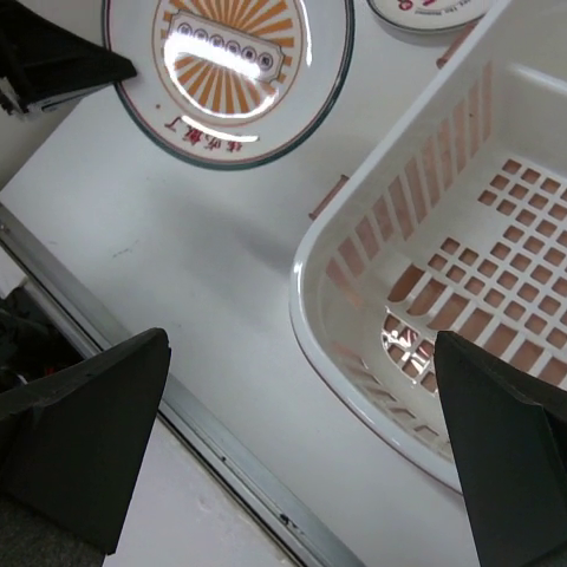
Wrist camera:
**Question:** From the viewpoint of someone looking out from the camera, is the dish rack at x=513, y=219 on their left or right?
[a] right
[b] left
**Answer:** a

**Question:** Suppose the image were accidentally flipped top-to-bottom. On which side of centre would the dish rack at x=513, y=219 then be, right or left?
[a] right
[b] left
**Answer:** a

